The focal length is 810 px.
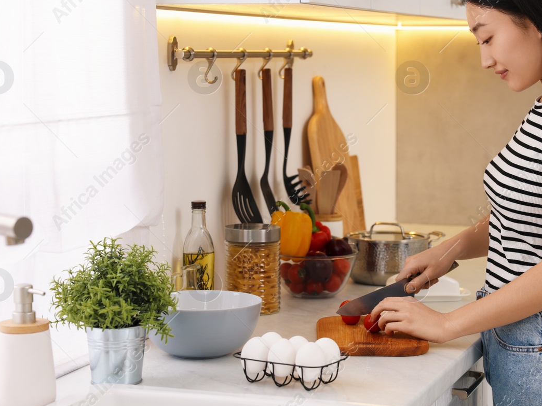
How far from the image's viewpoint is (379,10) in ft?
5.88

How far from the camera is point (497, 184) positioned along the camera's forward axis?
1.40 m

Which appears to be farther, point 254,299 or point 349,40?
point 349,40

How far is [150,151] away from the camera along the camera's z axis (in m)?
1.51

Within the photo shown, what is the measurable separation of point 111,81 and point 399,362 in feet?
2.31

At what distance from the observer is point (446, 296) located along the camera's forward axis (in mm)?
1835

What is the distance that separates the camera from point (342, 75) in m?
2.54

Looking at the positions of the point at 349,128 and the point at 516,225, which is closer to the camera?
the point at 516,225

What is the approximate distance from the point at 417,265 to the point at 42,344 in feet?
2.66

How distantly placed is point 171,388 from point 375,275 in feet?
3.10

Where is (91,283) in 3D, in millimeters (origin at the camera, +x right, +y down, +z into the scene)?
(-269, 120, 1228)

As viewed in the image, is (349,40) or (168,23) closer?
(168,23)

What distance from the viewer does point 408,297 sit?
1566 millimetres

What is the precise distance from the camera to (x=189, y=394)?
121 centimetres

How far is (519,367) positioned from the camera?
138 cm

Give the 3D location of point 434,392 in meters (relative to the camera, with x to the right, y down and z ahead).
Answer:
(0.26, 0.31, 1.30)

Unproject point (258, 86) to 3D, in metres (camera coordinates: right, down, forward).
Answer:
(-0.03, -0.30, 2.07)

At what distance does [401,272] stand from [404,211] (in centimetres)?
139

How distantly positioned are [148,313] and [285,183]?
0.99 metres

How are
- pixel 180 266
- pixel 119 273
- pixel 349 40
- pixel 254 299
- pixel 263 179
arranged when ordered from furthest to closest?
pixel 349 40, pixel 263 179, pixel 180 266, pixel 254 299, pixel 119 273

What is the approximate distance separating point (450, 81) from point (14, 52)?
6.63 ft

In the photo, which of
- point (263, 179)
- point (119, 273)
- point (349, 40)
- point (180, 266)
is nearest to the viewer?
point (119, 273)

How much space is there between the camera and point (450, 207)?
2998 millimetres
